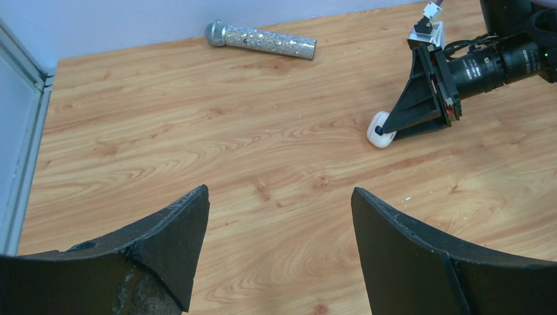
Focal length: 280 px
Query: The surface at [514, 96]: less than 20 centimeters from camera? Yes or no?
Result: no
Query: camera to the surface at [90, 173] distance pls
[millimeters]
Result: approximately 425 millimeters
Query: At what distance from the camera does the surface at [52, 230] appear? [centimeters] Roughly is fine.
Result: approximately 37 centimeters
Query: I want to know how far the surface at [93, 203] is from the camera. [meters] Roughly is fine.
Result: approximately 0.40 meters
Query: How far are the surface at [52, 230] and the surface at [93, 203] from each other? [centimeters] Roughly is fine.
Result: approximately 6 centimeters
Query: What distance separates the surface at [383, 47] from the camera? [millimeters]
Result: approximately 613 millimeters
